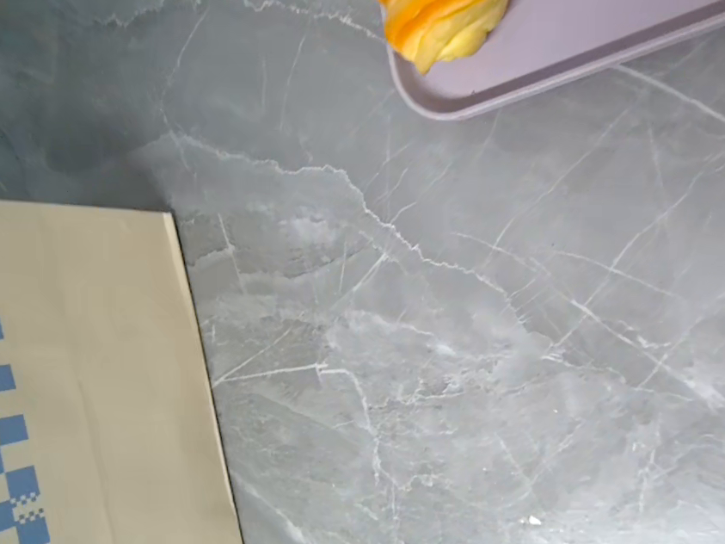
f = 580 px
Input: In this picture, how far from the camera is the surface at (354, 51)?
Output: 33.0 cm from the camera.
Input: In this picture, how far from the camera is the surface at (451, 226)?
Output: 29.0 cm from the camera.
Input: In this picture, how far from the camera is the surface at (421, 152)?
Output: 30.3 cm from the camera.
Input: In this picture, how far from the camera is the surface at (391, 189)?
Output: 31.5 cm from the camera.
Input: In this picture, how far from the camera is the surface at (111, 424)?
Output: 36.4 cm from the camera.
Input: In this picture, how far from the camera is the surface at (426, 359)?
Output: 30.0 cm from the camera.
